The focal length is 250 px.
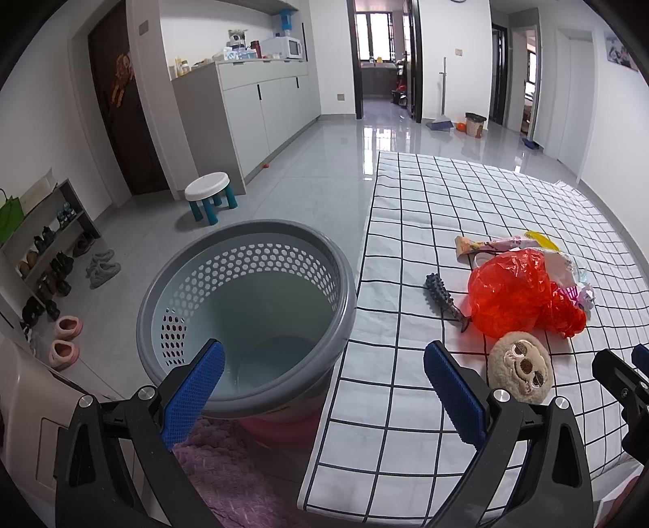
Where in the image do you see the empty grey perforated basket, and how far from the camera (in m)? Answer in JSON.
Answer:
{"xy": [243, 313], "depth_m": 0.422}

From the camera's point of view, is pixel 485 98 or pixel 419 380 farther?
pixel 485 98

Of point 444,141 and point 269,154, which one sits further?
point 444,141

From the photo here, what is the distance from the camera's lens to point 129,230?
135.4 cm

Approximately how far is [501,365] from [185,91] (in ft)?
5.34

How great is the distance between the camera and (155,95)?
95.0 centimetres

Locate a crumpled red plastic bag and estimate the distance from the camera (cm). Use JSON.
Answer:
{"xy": [515, 293], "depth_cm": 17.7}

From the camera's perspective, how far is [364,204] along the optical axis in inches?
49.04

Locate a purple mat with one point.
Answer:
(227, 471)

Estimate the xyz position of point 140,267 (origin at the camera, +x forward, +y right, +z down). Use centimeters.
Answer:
(104.6, -96.6, -2.4)

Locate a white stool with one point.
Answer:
[209,195]

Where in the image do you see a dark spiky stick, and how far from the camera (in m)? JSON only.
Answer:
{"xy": [444, 299], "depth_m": 0.237}

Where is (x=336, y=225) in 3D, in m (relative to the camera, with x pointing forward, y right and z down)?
(1.129, 0.054, -0.215)

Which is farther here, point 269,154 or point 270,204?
point 269,154

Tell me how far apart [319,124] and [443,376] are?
119.71 inches

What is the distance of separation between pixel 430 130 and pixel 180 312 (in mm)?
3008

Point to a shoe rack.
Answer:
[45, 252]

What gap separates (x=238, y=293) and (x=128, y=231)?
1587 mm

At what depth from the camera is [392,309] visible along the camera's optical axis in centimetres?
24.8

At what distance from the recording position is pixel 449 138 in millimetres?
2144

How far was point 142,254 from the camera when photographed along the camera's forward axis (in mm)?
1124

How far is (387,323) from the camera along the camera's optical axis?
23.7 cm

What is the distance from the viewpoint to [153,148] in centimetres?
146.0
